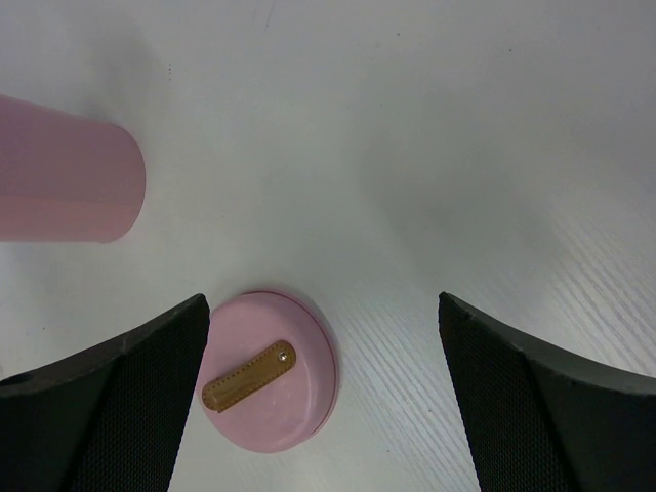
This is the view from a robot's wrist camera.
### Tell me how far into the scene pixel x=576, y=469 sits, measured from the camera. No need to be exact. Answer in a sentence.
From where the picture was taken, pixel x=576, y=469 is about 7cm away.

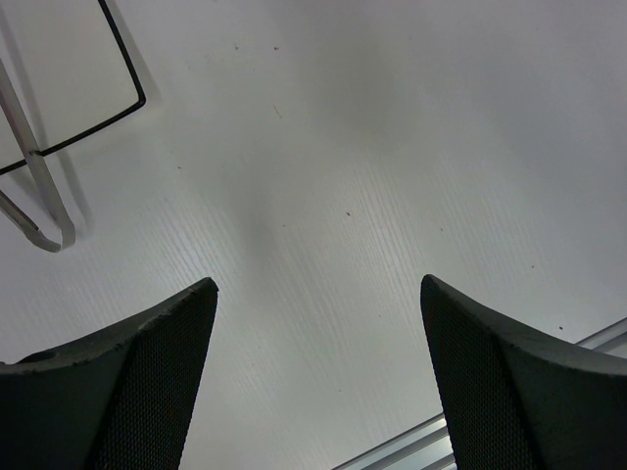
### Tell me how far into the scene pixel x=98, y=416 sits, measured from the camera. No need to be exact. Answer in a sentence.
From where the picture was taken, pixel x=98, y=416 is about 7cm away.

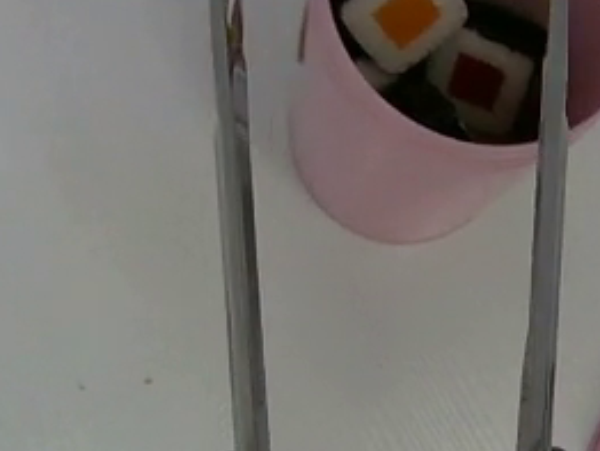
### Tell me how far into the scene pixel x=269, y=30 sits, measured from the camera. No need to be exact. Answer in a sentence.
From where the picture was taken, pixel x=269, y=30 is about 44cm away.

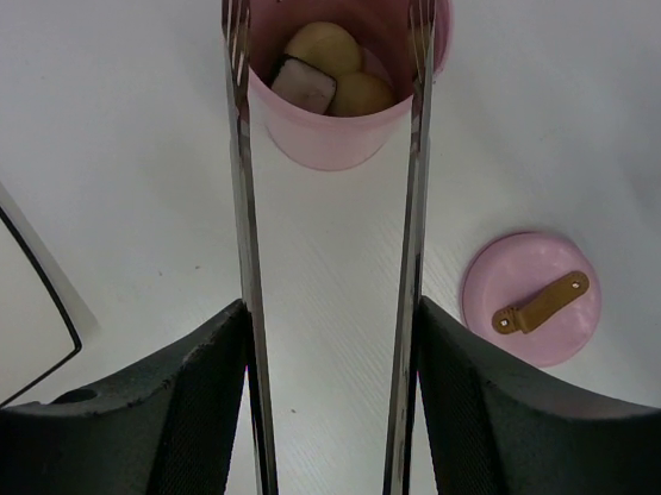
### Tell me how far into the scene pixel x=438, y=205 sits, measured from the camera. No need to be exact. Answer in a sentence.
From where the picture was taken, pixel x=438, y=205 is about 37cm away.

